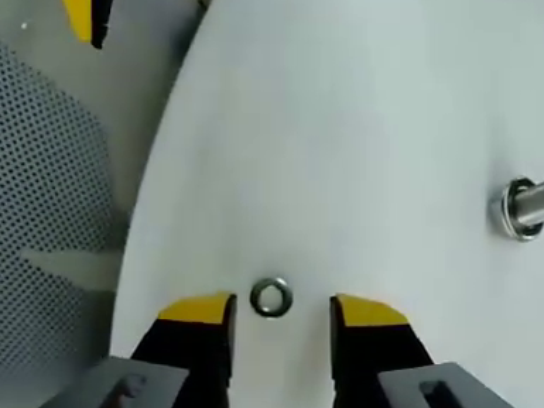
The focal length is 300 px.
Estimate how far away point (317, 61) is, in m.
0.168
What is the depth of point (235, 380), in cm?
11.3
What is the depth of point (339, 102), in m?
0.158
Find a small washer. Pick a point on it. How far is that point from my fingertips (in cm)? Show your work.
Where the fingertips would meet: at (280, 304), depth ≈ 12.5 cm
Small washer: at (270, 312), depth ≈ 12.4 cm
Ahead = object depth − fingertip depth = 12.4 − 12.5 = -0.1 cm
Right of the fingertips ≈ -0.4 cm
Down from the fingertips ≈ 0.3 cm
Straight-line distance = √(ahead² + right² + down²) = √((-0.1)² + (-0.4)² + 0.3²) = 0.5 cm
